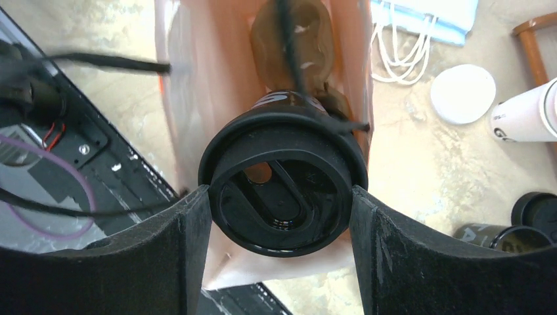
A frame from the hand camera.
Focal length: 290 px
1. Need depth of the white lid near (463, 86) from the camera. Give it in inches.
16.8 in
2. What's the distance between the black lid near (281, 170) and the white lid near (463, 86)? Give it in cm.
41.8 cm
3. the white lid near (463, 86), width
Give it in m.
0.093 m
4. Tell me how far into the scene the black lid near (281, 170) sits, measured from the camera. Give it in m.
0.134 m
